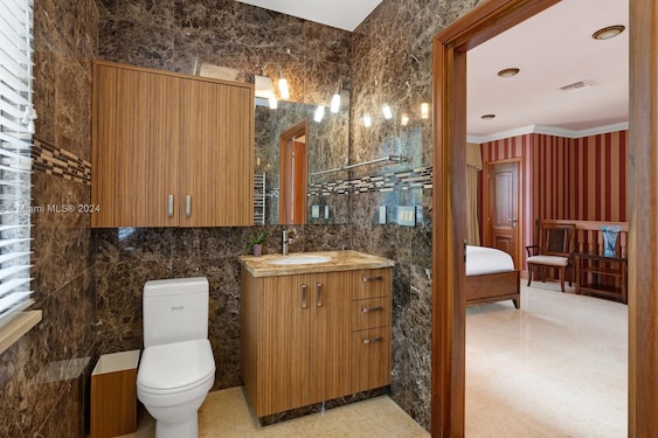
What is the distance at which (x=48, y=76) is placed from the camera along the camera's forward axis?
1.25 metres

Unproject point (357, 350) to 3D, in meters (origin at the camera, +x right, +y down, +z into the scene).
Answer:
(0.18, 0.84, 2.16)

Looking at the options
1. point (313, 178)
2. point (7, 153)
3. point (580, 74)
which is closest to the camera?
point (7, 153)

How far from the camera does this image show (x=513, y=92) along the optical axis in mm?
4208

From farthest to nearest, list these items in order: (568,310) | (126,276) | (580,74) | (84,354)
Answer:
(568,310) > (580,74) > (126,276) > (84,354)

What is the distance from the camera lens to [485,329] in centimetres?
357

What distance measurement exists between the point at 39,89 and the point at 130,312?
1473mm

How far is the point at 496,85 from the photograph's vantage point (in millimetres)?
3973

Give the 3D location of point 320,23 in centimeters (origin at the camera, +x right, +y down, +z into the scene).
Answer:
(-7, -159, 266)

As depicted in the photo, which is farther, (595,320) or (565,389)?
(595,320)

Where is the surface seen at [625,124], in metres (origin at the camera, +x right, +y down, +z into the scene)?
(4.88, -1.56, 5.49)

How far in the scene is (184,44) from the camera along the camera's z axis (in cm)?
224

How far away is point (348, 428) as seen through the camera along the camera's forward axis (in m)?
1.99

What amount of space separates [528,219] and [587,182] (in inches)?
54.2

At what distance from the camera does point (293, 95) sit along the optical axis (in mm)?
2586

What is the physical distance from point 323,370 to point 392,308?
60 cm

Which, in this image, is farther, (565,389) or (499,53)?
(499,53)

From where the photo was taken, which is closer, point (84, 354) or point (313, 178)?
point (84, 354)

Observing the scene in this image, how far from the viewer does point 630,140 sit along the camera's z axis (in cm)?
107

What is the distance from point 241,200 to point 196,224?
0.32m

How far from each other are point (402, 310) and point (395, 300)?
0.28 ft

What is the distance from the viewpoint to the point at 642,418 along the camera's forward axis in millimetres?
1065

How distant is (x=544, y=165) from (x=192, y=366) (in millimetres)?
6504
